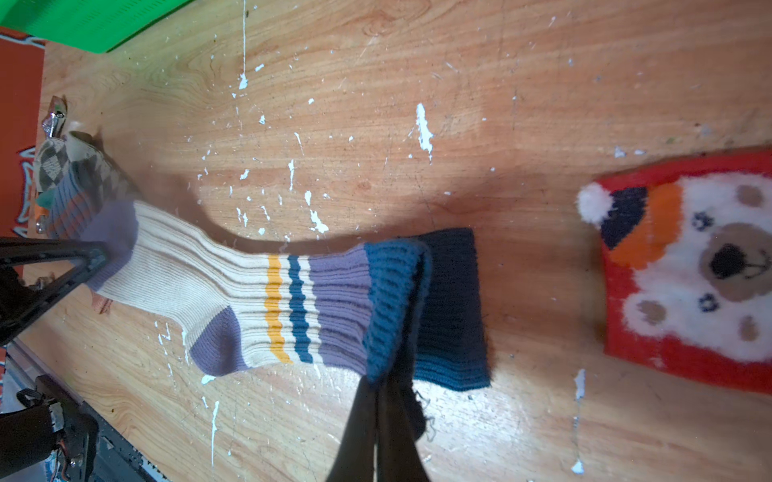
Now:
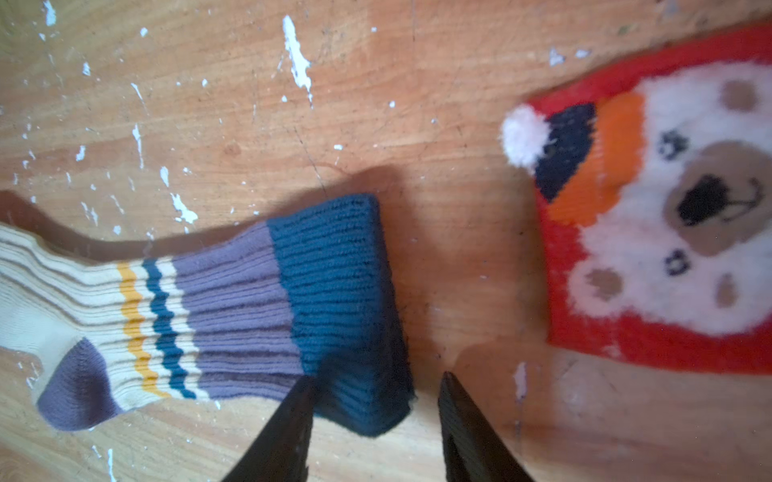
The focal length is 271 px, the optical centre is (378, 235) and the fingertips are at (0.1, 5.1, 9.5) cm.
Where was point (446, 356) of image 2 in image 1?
[518, 357]
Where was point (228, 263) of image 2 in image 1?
[343, 269]
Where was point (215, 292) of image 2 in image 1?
[334, 288]
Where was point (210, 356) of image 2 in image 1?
[328, 332]
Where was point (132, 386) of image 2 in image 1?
[260, 347]
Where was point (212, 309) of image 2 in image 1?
[331, 299]
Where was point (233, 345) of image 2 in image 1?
[344, 328]
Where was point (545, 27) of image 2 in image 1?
[612, 132]
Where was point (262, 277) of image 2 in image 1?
[362, 286]
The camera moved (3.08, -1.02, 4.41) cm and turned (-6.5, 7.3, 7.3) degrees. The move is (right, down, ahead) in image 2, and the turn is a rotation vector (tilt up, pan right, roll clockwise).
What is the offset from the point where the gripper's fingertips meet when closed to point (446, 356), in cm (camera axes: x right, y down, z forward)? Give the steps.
In image 1: (518, 357)
Lens distortion: small
Corrected for the turn = (518, 357) rotated by (6.5, -7.3, -7.3) degrees = (483, 301)
Shift in y = 301 - 356 = -55 px
Pixels from centre = 301 - 235 = 66 px
Depth = (focal length * move down - pixels from centre * move ahead) / shift = (271 * (-1.02) - 66 * 4.41) / (-55) = (-276.42 - 291.06) / (-55) = -567.48 / (-55) = 10.3 cm
Right of the camera ≈ 2.6 cm
Down from the camera ≈ 4.3 cm
From the fingertips = (right, down, depth) - fingertips = (2.6, 4.3, 10.3) - (0.1, 5.1, 9.5) = (2.5, -0.8, 0.8) cm
Would the fingertips close on that exact spot? maybe
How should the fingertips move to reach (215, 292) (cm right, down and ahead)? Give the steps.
In image 1: (334, 288)
Lens distortion: small
Corrected for the turn = (334, 288) rotated by (6.5, -7.3, -7.3) degrees = (304, 265)
Shift in x = 304 - 215 = 89 px
Pixels from centre = 304 - 378 = -74 px
Depth = (focal length * move right - pixels from centre * move ahead) / shift = (271 * 3.08 - (-74) * 4.41) / 89 = (834.68 - (-326.34)) / 89 = 1161.02 / 89 = 13.0 cm
Right of the camera = (x - centre x) * depth / focal length = (215 - 378) * 13.0 / 271 = -7.8 cm
Down from the camera = (y - centre y) * depth / focal length = (292 - 235) * 13.0 / 271 = 2.7 cm
From the fingertips = (right, down, depth) - fingertips = (-7.8, 2.7, 13.0) - (0.1, 5.1, 9.5) = (-7.9, -2.4, 3.5) cm
Would the fingertips close on that exact spot? no
